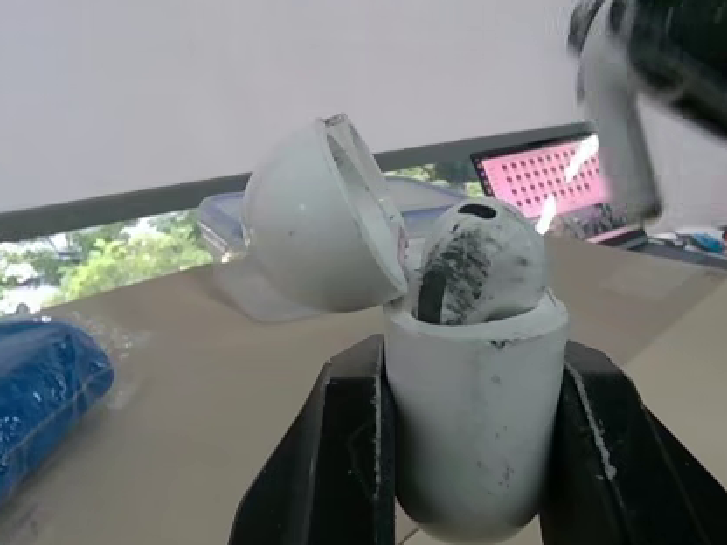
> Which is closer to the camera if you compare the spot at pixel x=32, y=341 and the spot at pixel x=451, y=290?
The spot at pixel x=451, y=290
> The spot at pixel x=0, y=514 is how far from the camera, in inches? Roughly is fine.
11 inches
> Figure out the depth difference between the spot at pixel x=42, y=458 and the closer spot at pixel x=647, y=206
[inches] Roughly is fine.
9 inches
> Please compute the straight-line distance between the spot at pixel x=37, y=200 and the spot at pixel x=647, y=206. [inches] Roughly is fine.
27 inches
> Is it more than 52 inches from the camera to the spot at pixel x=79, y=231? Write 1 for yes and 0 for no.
0
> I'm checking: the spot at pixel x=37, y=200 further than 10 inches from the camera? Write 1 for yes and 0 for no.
1
